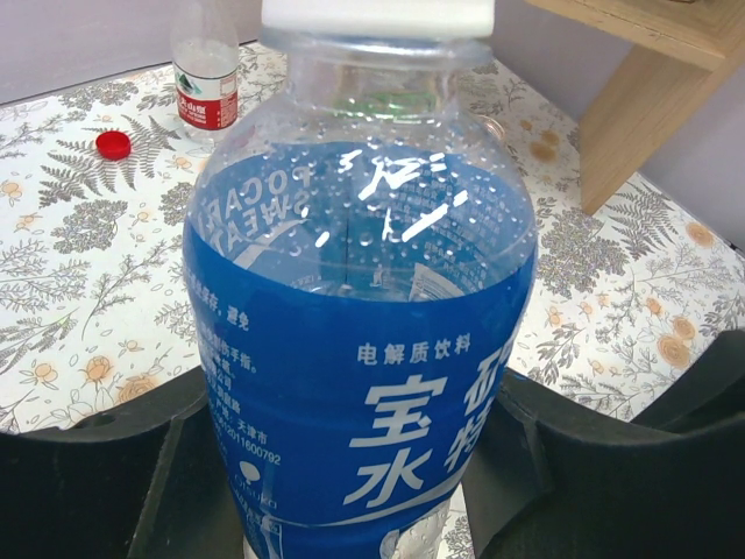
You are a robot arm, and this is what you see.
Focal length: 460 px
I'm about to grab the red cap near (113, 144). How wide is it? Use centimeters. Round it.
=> 3 centimeters
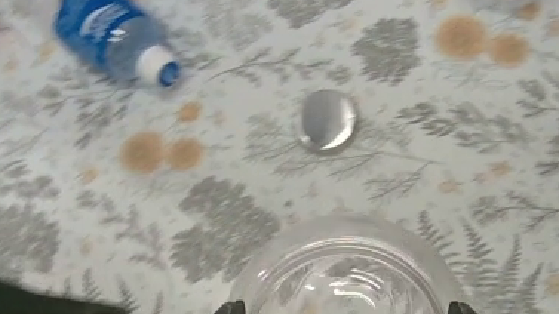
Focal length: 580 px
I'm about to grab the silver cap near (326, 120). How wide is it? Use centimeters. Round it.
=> 5 centimeters
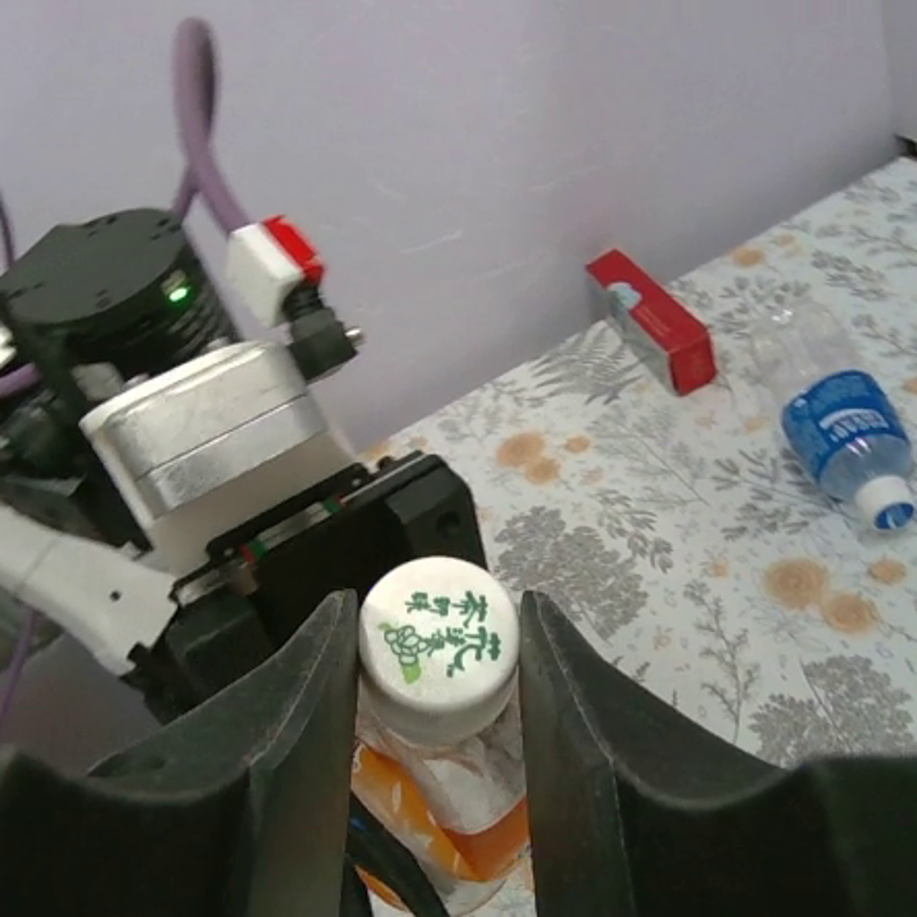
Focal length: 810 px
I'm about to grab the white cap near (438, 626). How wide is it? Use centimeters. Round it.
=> 2 centimeters
